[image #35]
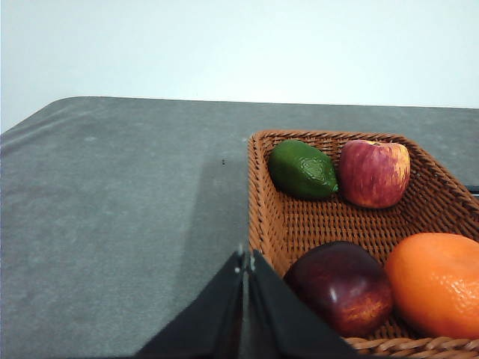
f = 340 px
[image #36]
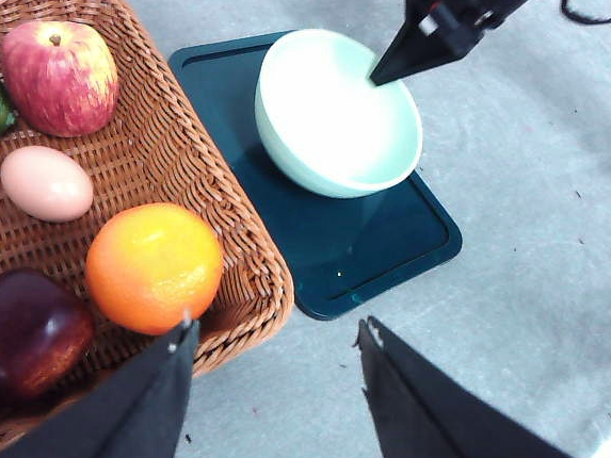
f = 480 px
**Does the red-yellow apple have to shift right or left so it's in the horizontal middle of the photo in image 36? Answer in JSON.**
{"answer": "right"}

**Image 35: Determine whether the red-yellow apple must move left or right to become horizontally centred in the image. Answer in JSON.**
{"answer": "left"}

